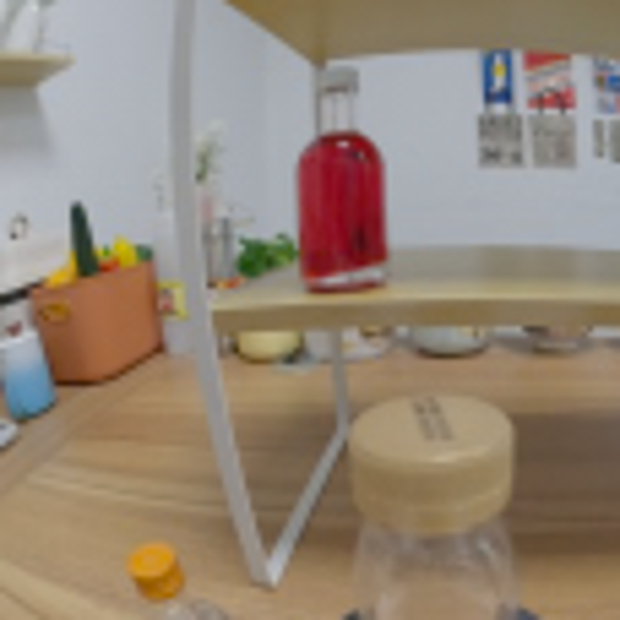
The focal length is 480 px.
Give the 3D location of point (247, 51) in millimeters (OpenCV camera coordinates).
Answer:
(-336, -1132, 1846)

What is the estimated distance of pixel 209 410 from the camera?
21.1 centimetres

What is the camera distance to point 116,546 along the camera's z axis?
28.5cm

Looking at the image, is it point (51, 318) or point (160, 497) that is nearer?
point (160, 497)

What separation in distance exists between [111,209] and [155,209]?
200 mm

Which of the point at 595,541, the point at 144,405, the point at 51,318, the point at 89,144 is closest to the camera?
the point at 595,541

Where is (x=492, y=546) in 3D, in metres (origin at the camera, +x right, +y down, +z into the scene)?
(0.038, 0.051, 0.087)

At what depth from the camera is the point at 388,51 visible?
1.065 feet

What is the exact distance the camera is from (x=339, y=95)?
0.19 metres

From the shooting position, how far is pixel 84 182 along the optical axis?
106.5 centimetres

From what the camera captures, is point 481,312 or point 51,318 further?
point 51,318

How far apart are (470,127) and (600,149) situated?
55.9 cm

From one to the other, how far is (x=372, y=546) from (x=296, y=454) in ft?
0.99

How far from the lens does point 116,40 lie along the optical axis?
107.5 cm

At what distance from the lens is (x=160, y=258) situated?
27.73 inches

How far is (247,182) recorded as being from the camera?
195.5cm

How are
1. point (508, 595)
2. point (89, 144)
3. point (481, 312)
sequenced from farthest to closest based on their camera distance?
point (89, 144)
point (481, 312)
point (508, 595)

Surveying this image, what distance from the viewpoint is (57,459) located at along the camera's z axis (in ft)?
1.41

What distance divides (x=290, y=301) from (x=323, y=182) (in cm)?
5.0

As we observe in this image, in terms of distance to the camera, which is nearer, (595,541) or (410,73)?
(595,541)

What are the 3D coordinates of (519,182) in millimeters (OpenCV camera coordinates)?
(830, -558, 1790)

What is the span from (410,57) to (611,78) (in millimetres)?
863

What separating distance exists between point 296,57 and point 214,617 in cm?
222.9
